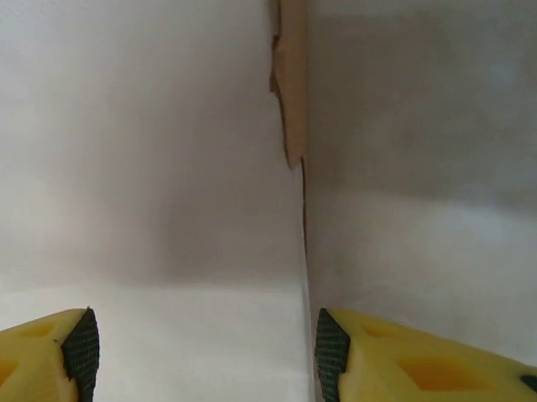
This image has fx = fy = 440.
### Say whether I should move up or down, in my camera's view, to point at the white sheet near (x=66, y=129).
up

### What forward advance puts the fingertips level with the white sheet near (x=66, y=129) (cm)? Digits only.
6.9

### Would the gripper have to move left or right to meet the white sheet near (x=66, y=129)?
left

